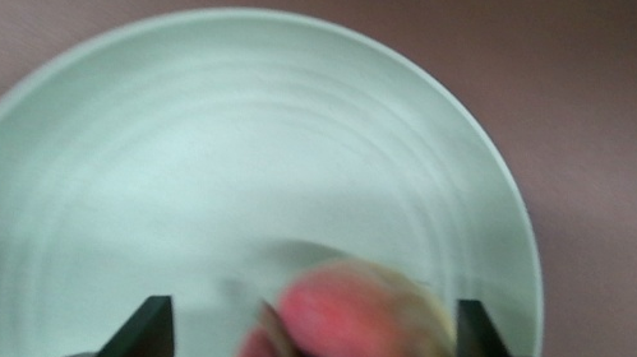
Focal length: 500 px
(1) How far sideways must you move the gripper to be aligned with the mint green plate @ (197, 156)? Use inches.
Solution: Approximately 2.0 in left.
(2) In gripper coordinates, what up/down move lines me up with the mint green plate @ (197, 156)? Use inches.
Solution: You'd move 1.8 in up.
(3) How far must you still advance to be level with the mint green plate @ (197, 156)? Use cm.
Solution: 3.8 cm forward.
